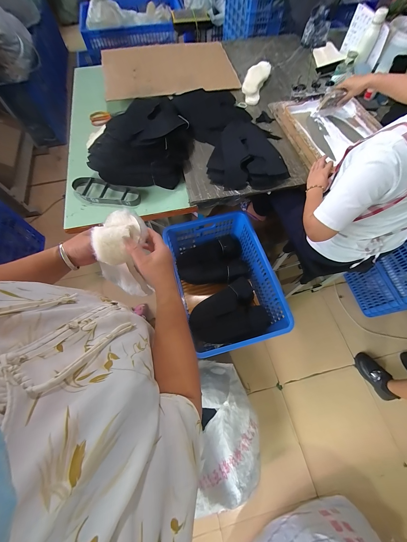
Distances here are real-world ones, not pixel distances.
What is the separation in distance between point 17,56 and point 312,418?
10.056ft

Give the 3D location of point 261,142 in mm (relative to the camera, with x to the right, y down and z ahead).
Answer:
(237, -526, 841)

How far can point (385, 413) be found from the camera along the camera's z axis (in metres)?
1.147

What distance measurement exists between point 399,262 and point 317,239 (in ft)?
2.699

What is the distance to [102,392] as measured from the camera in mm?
207

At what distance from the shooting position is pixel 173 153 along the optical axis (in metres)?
0.774

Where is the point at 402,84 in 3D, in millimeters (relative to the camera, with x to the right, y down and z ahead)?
(709, -665, 736)

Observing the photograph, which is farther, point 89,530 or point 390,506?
point 390,506

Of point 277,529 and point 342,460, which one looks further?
point 342,460

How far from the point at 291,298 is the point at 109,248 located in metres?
1.544

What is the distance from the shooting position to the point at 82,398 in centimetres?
19.6

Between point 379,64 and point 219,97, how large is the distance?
789mm

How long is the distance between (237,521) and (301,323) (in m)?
1.137

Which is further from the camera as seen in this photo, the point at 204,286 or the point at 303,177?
the point at 204,286

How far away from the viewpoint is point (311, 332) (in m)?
1.485

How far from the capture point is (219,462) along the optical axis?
892mm

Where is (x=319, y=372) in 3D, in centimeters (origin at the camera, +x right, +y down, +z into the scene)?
(69.4, 60.6, 123.2)

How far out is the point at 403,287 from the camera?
1.071 meters

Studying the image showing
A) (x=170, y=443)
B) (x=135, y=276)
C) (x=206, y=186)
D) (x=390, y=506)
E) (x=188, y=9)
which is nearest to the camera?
(x=170, y=443)

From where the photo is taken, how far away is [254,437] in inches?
37.06

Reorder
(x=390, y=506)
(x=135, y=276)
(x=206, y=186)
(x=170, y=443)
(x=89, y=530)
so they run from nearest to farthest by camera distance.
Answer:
1. (x=89, y=530)
2. (x=170, y=443)
3. (x=135, y=276)
4. (x=206, y=186)
5. (x=390, y=506)

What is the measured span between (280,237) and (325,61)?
99.1 centimetres

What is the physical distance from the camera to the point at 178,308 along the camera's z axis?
0.375m
